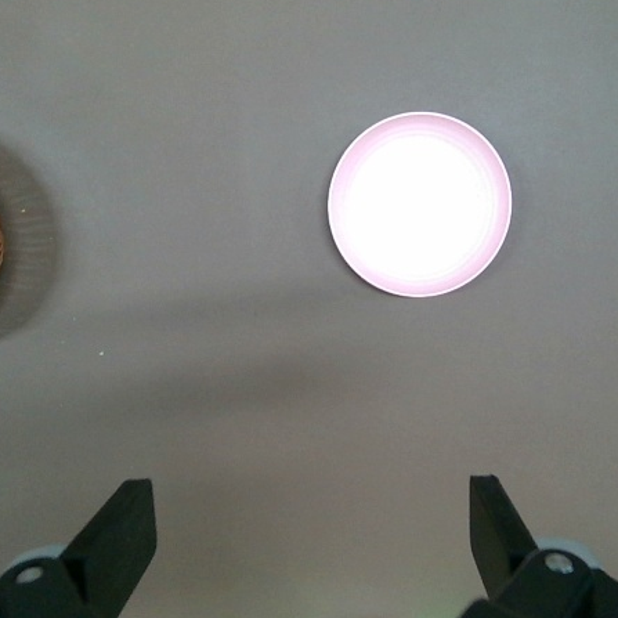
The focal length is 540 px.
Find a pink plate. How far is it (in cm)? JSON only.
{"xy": [419, 192], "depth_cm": 58.2}
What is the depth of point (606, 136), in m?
0.578
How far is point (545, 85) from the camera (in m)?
0.572
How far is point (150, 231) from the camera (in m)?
0.604
